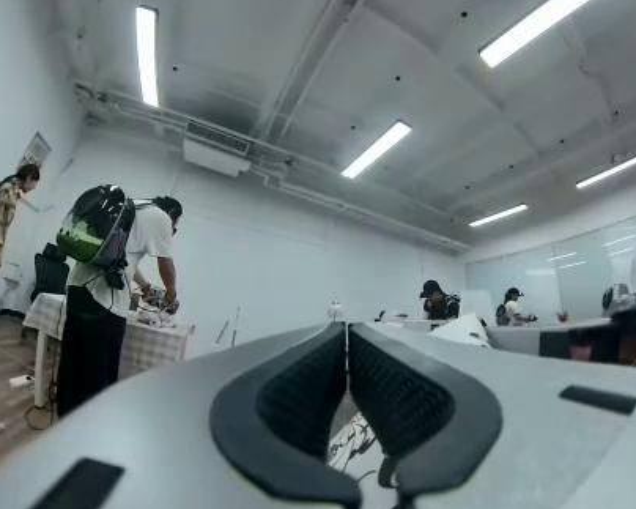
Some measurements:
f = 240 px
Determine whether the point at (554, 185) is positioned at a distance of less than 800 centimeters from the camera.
yep
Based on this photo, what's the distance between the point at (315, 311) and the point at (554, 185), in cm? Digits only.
554.7
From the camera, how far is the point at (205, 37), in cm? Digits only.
178.5
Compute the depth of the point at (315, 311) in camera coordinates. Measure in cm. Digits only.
395.7
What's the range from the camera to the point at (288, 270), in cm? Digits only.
387.8
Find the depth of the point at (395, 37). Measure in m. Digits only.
1.719
